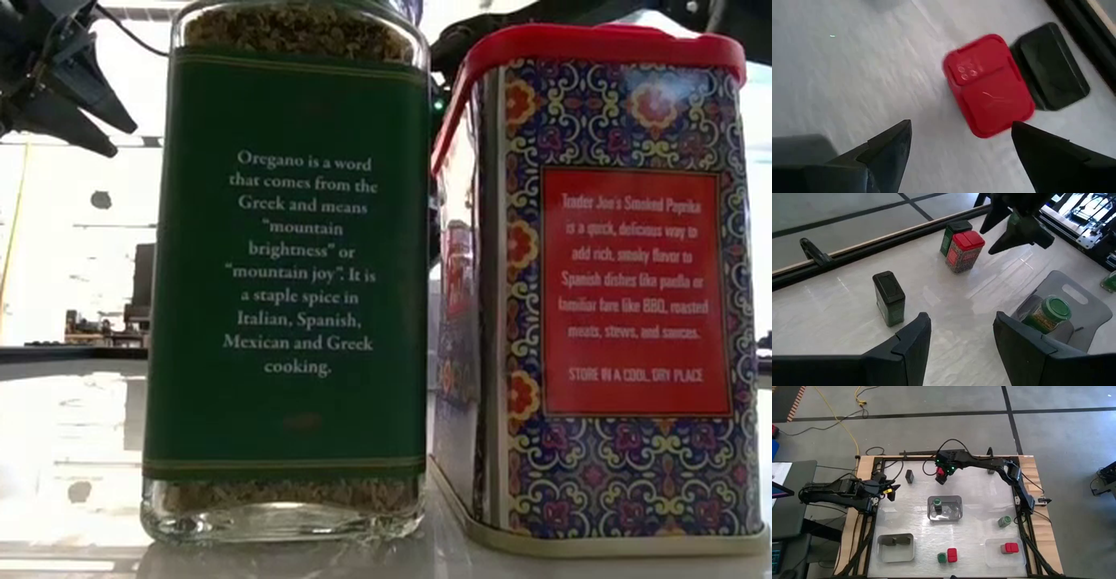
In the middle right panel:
**Question:** How far does the lone dark tin at pixel (888, 297) sit from the gripper fingertips, in centimetres? Return JSON.
**Answer:** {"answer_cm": 16.4}

**Question:** How far does the green-lidded jar at pixel (1049, 313) sit from the gripper fingertips, in centimetres? Return JSON.
**Answer:** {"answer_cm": 21.7}

